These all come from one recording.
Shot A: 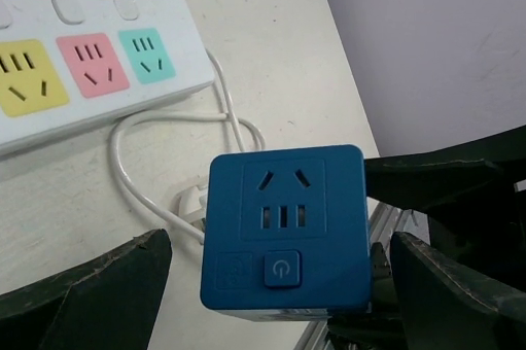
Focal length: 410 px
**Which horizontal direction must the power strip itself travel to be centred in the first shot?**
right

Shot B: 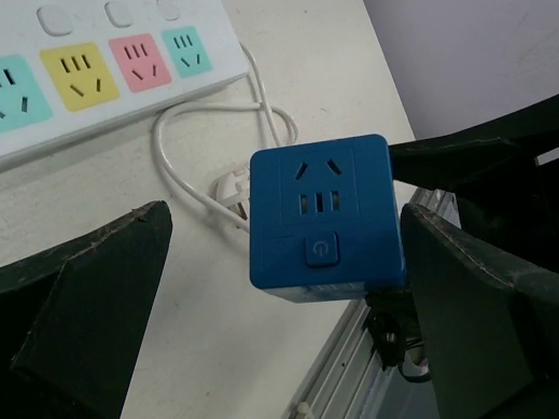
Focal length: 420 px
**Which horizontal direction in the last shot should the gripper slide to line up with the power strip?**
left

